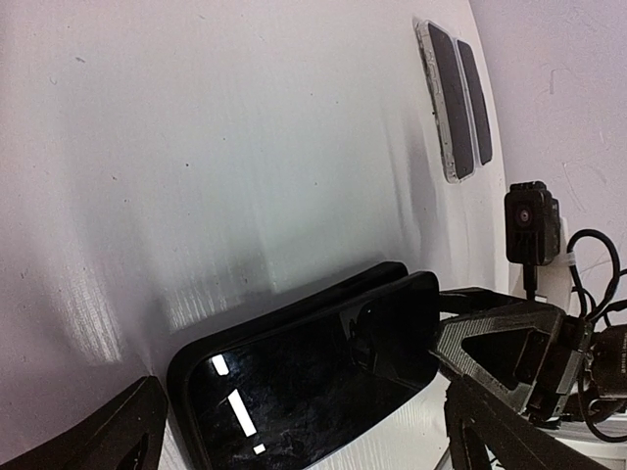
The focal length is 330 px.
[request] depth from camera for the spot at (514, 153)
Report lengths in mm. Digits only.
[reply] 493
[request] What's the distance to the black phone case at pixel (284, 311) from the camera position in mm? Digits only.
[reply] 129
[request] The spot at (50, 437) and the spot at (488, 78): which is further from the camera?
[reply] spot at (488, 78)
[request] what depth is the spot at (481, 304) at
Report lengths in mm. Digits only.
[reply] 180
